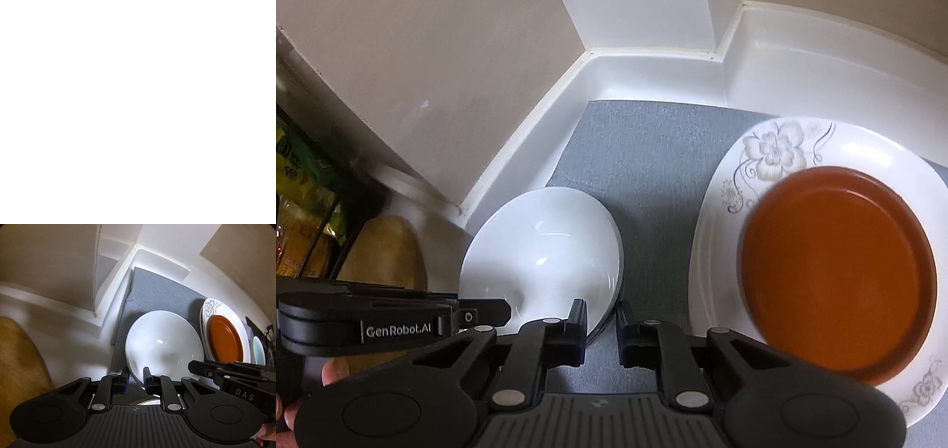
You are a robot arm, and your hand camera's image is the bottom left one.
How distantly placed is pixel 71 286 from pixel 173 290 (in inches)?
9.17

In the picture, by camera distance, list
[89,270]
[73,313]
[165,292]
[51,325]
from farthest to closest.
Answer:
[165,292] → [51,325] → [73,313] → [89,270]

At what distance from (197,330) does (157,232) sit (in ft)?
0.78

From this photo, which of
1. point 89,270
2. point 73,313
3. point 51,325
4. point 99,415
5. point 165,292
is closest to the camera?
point 99,415

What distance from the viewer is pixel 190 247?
0.22 metres

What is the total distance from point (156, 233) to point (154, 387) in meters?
0.30

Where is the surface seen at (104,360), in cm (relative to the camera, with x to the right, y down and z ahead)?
(-5.0, 2.9, 18.8)

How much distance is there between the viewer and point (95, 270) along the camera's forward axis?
95 mm

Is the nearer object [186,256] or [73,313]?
[73,313]

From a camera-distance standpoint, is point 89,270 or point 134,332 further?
point 134,332

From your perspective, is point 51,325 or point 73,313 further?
point 51,325

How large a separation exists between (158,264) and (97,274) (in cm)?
23.3

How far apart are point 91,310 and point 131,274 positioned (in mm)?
157

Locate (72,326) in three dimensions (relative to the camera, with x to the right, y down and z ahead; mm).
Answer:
(-98, -21, 176)

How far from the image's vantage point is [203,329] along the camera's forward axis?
0.24 metres

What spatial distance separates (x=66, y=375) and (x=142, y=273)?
0.25 m

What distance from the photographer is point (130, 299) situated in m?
0.23

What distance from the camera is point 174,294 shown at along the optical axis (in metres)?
0.28

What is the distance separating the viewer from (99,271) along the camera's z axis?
0.11 metres

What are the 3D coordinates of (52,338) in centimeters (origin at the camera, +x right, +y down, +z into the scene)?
(-13.5, -0.3, 17.4)

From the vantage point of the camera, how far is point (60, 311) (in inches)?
5.87

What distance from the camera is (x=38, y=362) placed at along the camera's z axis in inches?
5.82

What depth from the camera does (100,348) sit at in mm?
192
